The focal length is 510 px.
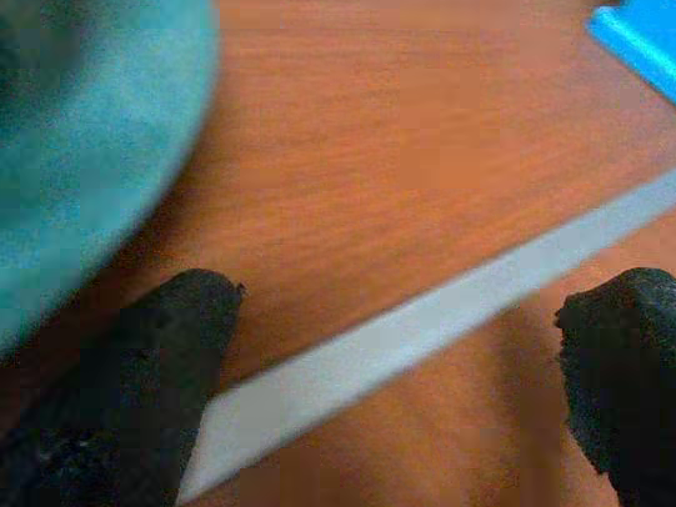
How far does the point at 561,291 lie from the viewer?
14.2 cm

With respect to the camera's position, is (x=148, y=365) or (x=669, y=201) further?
(x=669, y=201)

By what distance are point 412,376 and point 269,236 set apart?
0.046 m

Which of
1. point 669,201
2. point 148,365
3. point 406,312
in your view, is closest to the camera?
point 148,365

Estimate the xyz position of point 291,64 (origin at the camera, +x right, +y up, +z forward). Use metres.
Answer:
(-0.015, 0.062, 0.164)

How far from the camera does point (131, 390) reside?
0.065 meters

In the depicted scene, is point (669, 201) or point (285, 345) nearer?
point (285, 345)

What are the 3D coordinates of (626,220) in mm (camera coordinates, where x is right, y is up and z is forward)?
(101, 12, 171)

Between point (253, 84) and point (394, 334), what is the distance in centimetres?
8.7

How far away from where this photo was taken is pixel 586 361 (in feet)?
0.284

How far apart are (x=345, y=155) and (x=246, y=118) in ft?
0.097

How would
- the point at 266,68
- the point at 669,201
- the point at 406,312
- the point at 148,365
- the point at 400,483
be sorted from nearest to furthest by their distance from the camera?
the point at 148,365
the point at 400,483
the point at 406,312
the point at 266,68
the point at 669,201

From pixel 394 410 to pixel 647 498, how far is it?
0.049 metres

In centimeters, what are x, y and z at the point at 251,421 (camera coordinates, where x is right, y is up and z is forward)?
(-1.6, -3.2, 9.6)

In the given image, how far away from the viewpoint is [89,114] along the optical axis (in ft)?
0.347

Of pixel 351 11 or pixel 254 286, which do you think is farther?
pixel 351 11

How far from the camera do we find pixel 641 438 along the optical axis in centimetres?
7.0

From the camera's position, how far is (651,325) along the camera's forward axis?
0.072 m

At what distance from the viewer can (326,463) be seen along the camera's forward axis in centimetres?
9.7

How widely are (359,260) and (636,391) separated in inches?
2.68

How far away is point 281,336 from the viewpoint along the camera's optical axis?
4.25 inches

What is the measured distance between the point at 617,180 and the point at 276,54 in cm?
13.4

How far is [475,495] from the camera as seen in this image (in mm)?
101
